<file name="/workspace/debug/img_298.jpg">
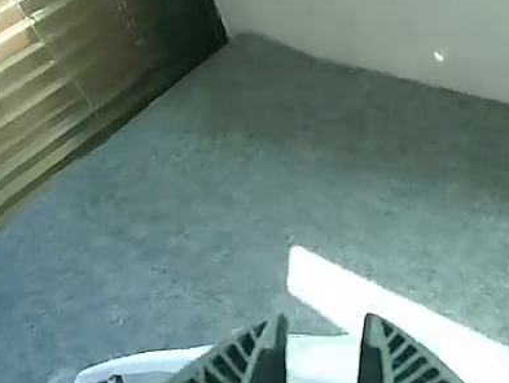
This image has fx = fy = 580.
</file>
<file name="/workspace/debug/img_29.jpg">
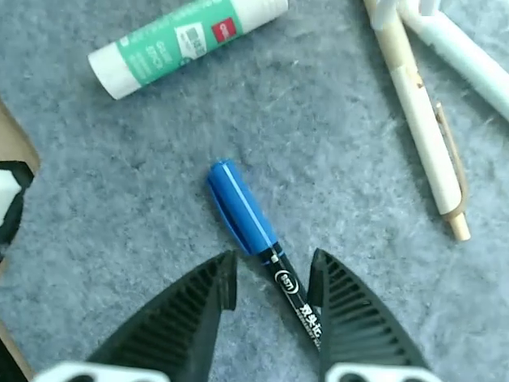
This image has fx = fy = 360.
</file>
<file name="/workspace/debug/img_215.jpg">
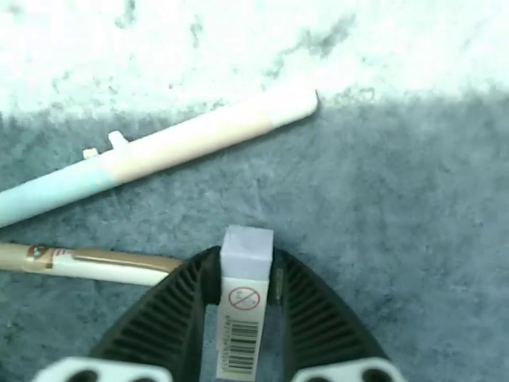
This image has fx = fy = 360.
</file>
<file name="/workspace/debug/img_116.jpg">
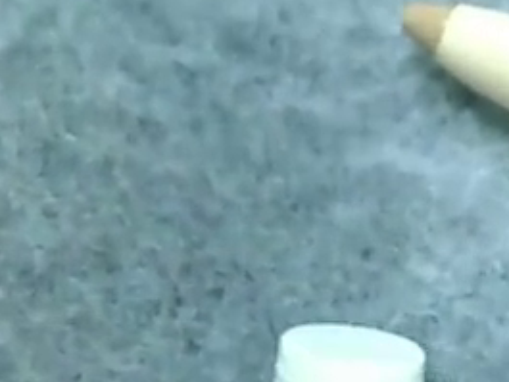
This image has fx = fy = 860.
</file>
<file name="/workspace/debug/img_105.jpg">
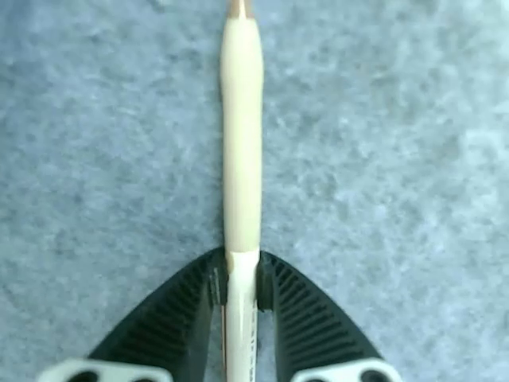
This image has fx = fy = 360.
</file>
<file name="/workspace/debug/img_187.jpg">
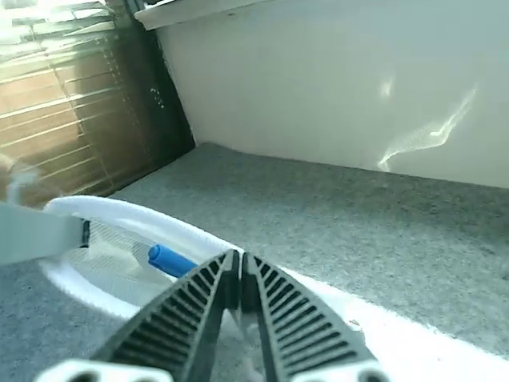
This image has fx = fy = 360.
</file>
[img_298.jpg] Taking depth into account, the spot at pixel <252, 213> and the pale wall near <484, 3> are 10.2 inches apart.
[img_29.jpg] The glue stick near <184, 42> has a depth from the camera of 5.6 inches.
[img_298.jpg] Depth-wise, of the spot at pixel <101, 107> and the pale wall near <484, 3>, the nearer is the pale wall near <484, 3>.
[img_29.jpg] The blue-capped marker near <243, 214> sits 5.8 inches from the camera.
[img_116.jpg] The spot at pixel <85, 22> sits 5.1 inches from the camera.
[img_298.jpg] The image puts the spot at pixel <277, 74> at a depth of 26.1 inches.
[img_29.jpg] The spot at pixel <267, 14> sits 5.8 inches from the camera.
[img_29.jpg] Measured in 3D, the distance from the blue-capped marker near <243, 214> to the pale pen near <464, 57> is 4.4 inches.
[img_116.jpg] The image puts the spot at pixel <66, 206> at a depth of 5.2 inches.
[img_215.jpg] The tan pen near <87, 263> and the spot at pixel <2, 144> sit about 2.0 inches from each other.
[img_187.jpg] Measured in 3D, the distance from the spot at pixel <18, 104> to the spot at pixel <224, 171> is 13.4 inches.
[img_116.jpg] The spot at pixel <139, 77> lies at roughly 5.0 inches from the camera.
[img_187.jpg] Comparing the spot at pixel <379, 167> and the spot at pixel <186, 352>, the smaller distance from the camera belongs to the spot at pixel <186, 352>.
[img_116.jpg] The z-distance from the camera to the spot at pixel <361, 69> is 4.6 inches.
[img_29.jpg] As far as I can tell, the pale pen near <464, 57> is 5.9 inches from the camera.
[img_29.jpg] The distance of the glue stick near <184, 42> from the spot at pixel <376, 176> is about 3.8 inches.
